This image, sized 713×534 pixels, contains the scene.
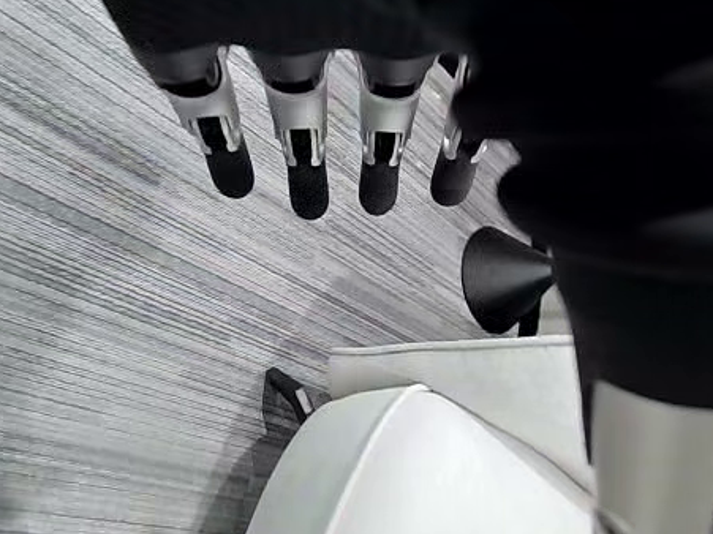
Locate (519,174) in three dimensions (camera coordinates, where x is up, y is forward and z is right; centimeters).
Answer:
(1.2, 6.4, 2.1)

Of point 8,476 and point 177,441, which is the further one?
point 177,441

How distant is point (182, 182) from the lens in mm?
648

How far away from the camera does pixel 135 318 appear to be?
0.580 meters

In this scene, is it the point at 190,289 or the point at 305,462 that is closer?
the point at 305,462

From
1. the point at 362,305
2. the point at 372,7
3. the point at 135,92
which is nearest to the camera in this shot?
the point at 372,7

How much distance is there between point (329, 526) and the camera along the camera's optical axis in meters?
0.351

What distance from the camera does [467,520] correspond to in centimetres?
37.2

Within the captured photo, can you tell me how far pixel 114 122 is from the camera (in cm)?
60.0

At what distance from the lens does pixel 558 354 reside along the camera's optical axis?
1.184 ft

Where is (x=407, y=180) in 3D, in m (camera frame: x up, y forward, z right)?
(0.166, 0.973, 0.098)

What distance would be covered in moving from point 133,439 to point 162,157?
1.145 ft

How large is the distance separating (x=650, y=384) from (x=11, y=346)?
587 mm

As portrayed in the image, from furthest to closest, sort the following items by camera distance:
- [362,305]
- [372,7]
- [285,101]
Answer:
[362,305] > [285,101] > [372,7]

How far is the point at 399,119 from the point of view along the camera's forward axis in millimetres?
153

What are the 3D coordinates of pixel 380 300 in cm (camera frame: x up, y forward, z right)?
(-6.1, 87.3, 4.2)

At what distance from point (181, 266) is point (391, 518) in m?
0.416

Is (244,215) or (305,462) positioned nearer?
(305,462)

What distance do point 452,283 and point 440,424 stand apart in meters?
0.659

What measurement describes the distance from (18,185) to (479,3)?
23.55 inches

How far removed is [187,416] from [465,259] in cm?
67.9

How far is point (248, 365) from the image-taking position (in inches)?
26.45

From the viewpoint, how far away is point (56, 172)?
0.547 metres
